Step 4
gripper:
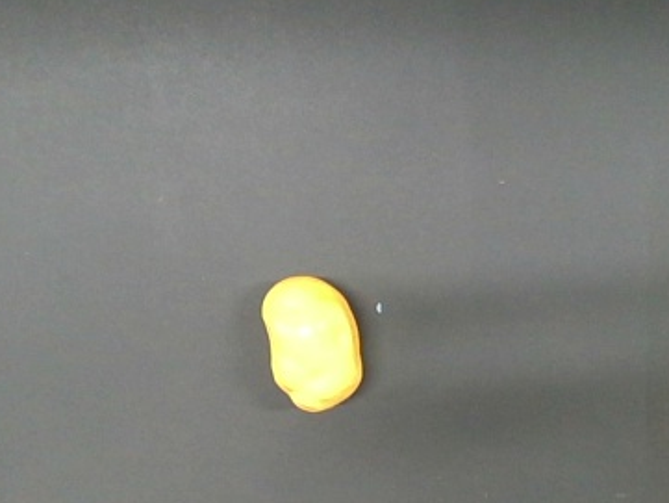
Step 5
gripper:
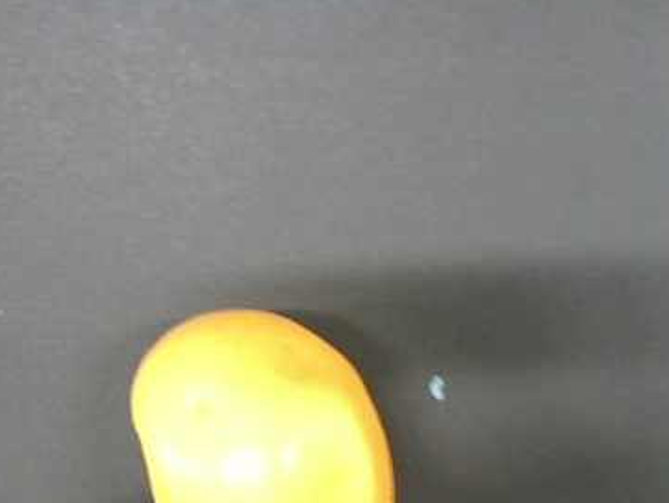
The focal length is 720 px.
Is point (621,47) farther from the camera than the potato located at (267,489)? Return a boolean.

true

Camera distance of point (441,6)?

19.9 cm

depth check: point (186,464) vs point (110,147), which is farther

point (110,147)

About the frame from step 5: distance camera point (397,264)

20.5 cm

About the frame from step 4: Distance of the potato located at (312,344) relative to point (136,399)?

15.4 cm

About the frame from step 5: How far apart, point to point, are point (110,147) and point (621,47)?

14.3 cm

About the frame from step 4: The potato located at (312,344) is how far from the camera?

46.8 cm

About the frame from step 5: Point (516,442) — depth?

20.9 cm

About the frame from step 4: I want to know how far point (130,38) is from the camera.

49.8 cm

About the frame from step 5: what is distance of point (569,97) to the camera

20.1 cm

